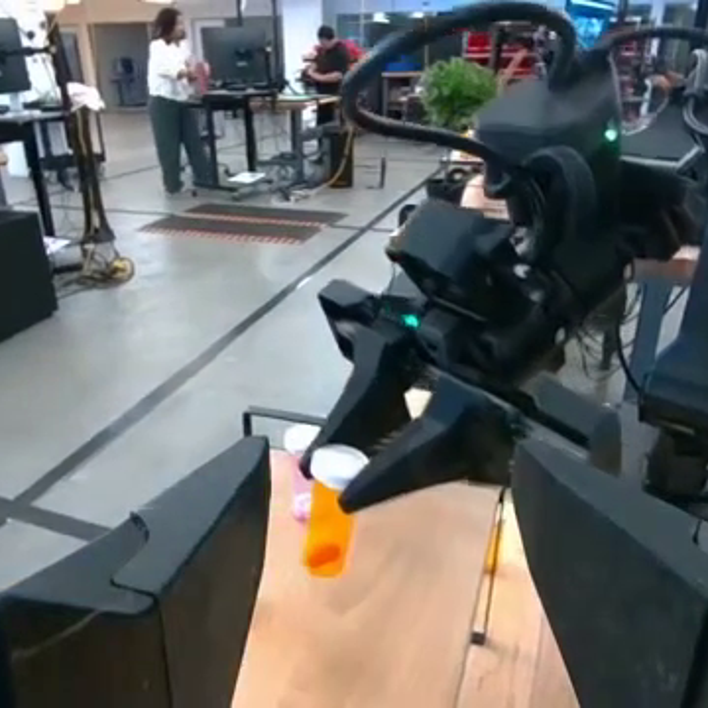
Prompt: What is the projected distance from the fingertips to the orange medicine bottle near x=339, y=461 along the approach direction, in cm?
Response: 17.4 centimetres

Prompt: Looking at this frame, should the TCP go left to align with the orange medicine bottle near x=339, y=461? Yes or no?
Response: Yes

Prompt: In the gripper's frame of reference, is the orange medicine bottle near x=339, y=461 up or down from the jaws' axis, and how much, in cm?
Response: Down 9.5 centimetres

